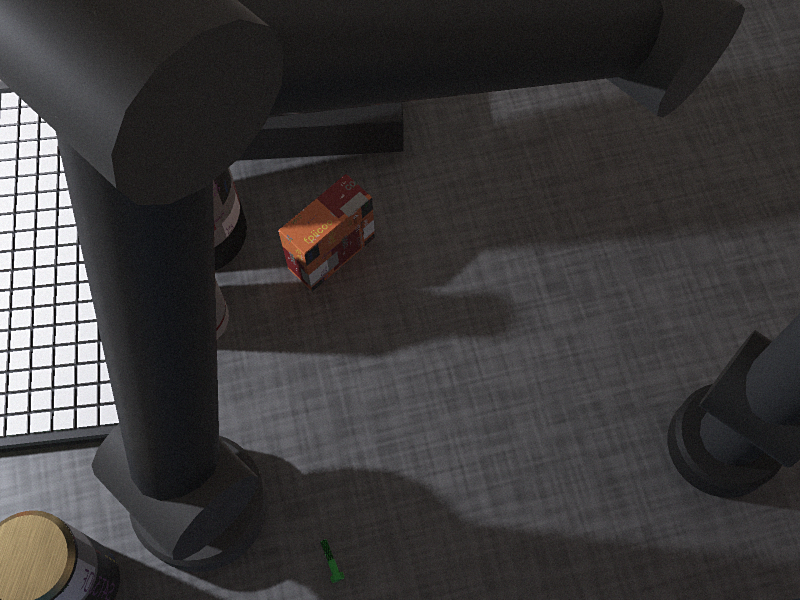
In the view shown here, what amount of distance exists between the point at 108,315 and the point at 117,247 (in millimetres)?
66

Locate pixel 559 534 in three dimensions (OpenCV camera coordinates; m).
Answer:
(0.127, 0.187, 0.795)

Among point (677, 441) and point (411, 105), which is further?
point (411, 105)

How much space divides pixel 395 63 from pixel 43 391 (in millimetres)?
526

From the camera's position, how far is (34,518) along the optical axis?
0.681 m

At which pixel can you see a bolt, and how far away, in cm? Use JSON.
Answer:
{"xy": [331, 563], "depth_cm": 78.0}

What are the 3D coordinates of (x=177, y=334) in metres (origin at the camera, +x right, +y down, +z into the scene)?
(-0.110, 0.017, 0.493)

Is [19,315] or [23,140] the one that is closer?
[19,315]

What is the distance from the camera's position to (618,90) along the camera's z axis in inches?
37.95

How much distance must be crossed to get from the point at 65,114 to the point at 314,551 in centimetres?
52.5

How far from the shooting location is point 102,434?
81.6 centimetres

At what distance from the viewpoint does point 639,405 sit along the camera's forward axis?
837mm

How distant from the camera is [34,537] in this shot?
0.676m

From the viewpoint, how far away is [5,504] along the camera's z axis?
80.8 cm

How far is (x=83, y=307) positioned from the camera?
0.859 meters

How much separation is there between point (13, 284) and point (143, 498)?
0.960ft

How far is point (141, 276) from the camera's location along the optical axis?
1.453ft

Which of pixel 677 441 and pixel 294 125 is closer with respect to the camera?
pixel 677 441
